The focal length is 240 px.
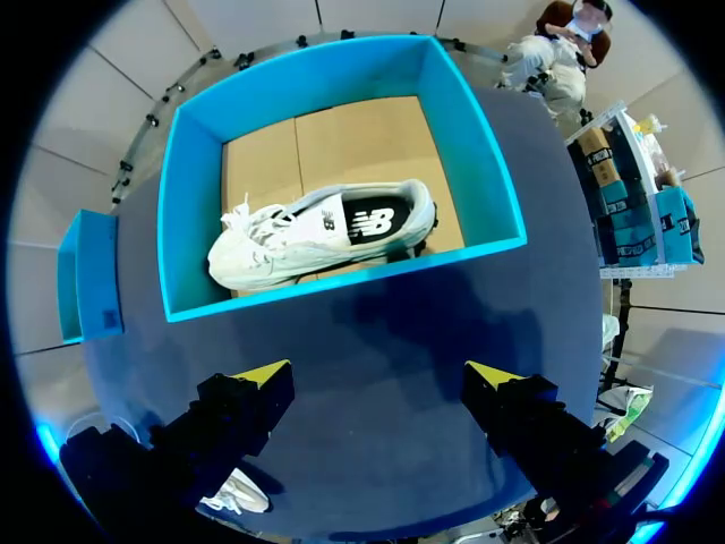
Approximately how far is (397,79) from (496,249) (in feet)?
1.01

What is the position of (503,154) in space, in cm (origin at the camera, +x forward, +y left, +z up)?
(32.8, -21.4, 21.2)

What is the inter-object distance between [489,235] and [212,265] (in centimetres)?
34.1

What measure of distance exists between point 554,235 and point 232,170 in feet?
1.83

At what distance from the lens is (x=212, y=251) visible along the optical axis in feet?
0.84

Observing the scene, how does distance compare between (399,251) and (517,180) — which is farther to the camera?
(517,180)

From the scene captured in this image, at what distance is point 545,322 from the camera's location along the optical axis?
0.33m

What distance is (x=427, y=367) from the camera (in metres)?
0.32

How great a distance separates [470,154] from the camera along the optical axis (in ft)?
0.77

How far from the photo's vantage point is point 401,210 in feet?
0.89

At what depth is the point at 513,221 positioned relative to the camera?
0.19 metres

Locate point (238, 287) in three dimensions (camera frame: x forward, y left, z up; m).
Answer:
(0.263, 0.176, -0.011)

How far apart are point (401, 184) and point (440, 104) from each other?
0.548ft

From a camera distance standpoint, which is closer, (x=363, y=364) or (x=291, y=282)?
(x=291, y=282)

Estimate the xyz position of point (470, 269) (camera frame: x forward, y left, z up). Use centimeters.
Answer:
(32.4, -13.2, 1.4)

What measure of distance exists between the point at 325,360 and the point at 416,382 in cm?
13.4

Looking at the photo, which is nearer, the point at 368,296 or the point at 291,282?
the point at 291,282

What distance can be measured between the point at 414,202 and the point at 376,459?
1.294ft

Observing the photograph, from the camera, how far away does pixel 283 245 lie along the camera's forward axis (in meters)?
0.23

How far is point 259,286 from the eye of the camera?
0.26 m

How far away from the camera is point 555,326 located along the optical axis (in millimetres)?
326
